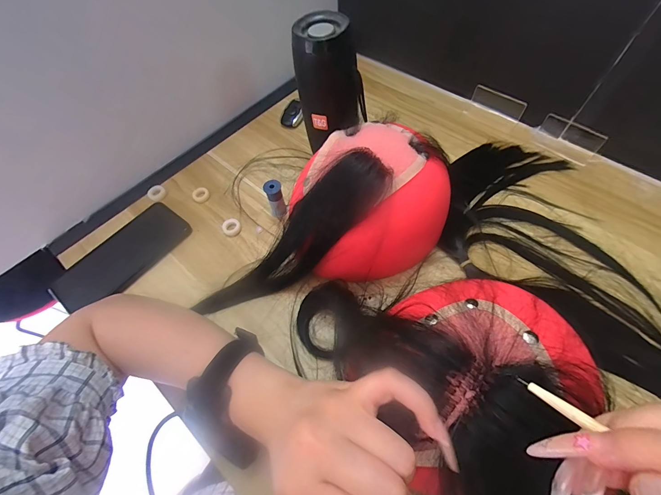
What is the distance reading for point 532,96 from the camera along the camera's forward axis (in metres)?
0.553

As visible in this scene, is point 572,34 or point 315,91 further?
point 572,34

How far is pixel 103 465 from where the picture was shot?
217mm

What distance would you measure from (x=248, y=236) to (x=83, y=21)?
9.96 inches

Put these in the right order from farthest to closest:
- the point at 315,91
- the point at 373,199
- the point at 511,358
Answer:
the point at 315,91, the point at 373,199, the point at 511,358

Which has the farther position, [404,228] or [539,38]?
[539,38]

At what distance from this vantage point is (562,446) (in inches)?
4.60

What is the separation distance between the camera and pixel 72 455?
0.621ft

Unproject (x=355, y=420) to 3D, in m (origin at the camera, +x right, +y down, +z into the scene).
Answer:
(0.013, 0.094, 0.166)

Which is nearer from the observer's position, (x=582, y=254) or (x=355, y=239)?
(x=355, y=239)

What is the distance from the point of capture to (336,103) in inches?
13.50

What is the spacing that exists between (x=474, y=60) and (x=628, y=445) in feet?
2.001

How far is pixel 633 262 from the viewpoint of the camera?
1.163 ft

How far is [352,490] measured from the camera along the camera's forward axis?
145mm

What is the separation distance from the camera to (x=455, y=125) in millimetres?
476

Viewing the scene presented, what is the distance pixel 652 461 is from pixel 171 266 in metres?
0.422

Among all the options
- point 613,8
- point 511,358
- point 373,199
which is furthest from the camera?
point 613,8

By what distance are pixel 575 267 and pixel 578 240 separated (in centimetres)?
4.0

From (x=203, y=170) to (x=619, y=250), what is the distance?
1.843 ft

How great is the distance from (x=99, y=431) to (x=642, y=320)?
0.508 metres

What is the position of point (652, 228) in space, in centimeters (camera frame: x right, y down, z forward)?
(39.6, -2.3, 37.5)

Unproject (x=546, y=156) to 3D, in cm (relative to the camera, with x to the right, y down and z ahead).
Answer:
(31.4, -13.3, 44.3)

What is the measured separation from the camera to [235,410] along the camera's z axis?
218mm
